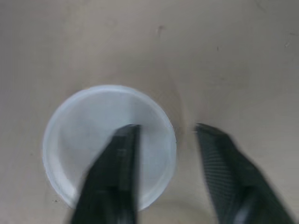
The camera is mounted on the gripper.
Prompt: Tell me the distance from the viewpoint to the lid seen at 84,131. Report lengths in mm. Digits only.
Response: 100

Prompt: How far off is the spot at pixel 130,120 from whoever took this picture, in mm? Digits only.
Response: 97

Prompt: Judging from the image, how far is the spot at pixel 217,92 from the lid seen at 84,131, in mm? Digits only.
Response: 74

